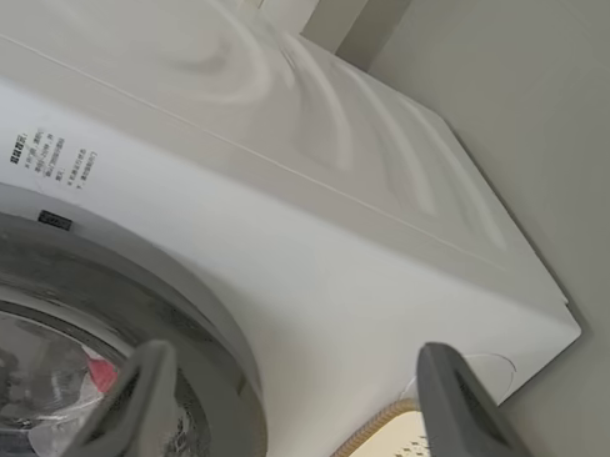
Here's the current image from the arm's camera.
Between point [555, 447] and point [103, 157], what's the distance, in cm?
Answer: 44.3 centimetres
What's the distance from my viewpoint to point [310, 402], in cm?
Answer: 52.6 centimetres
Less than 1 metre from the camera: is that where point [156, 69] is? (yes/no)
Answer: Yes
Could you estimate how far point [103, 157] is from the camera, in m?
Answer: 0.367 metres
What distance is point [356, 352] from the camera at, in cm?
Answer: 49.5 centimetres
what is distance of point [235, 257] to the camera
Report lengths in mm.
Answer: 423 millimetres
